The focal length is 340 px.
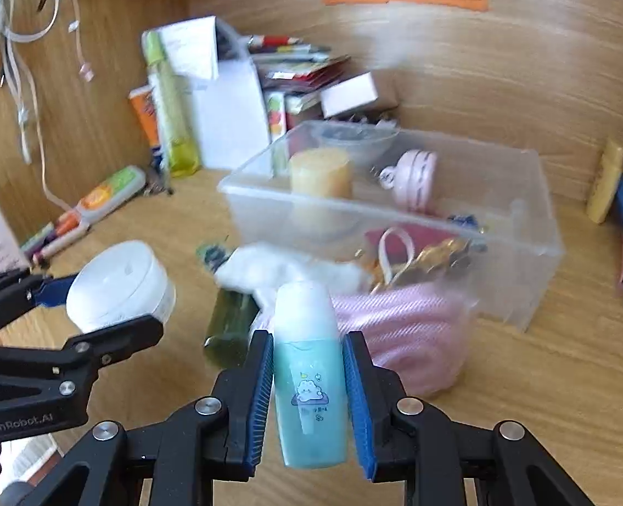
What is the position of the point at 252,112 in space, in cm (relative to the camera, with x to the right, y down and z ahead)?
(-6.9, -16.8, 37.6)

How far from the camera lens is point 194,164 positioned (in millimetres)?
463

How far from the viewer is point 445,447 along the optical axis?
0.062 m

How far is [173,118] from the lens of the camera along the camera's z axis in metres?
0.410

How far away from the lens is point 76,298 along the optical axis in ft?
0.499

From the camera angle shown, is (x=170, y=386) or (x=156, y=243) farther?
(x=156, y=243)

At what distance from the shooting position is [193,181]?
17.36 inches

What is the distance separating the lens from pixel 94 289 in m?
0.156

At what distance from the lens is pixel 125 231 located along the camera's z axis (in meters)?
0.363

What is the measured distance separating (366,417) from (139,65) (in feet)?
1.810

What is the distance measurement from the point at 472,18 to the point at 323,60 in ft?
0.611

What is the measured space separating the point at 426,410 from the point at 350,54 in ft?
1.438

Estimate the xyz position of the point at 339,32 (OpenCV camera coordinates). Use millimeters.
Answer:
(38, -291, 379)

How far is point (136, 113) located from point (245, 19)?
0.222 meters

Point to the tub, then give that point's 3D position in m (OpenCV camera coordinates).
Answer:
(121, 292), at (-0.097, 0.020, 0.154)

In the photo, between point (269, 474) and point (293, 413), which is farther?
point (269, 474)

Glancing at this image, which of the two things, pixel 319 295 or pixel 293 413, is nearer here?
pixel 293 413

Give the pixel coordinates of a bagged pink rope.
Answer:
[407, 328]

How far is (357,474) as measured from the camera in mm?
153

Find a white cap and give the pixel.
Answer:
(306, 312)

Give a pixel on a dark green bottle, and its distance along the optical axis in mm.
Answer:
(228, 328), 194 mm
